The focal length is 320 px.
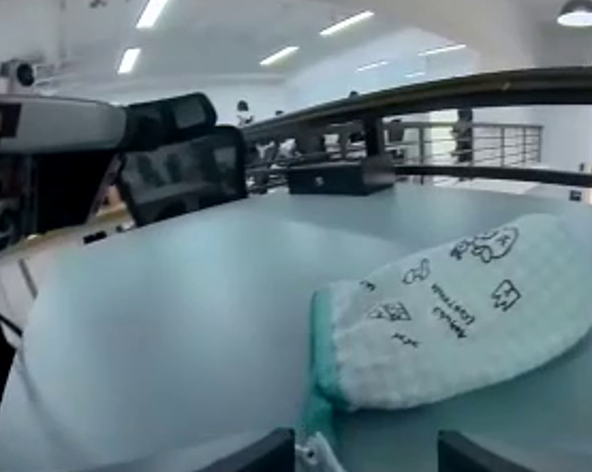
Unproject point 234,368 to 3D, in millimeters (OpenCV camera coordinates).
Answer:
(-46, 93, 219)

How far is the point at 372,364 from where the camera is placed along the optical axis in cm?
16.9

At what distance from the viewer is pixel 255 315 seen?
0.951 ft

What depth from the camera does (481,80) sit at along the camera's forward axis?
2.117ft

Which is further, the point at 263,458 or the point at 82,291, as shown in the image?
the point at 82,291

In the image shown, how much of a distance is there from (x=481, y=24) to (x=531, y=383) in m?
5.830

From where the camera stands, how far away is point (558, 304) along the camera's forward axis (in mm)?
145

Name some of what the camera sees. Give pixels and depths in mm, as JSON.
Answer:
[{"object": "pouch", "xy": [458, 312], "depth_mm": 176}]

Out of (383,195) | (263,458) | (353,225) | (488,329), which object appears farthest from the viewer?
(383,195)

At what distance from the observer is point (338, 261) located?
38.2 centimetres

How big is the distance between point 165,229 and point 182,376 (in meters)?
0.582

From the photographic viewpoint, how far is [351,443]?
139 millimetres

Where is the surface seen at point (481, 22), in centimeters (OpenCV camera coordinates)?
(269.7, -342.1, 406.4)

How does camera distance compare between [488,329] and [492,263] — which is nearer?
[488,329]

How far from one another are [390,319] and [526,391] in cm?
9.6

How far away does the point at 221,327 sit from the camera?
27.8cm

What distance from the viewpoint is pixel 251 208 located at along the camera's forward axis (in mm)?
808

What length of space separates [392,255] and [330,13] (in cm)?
586.3
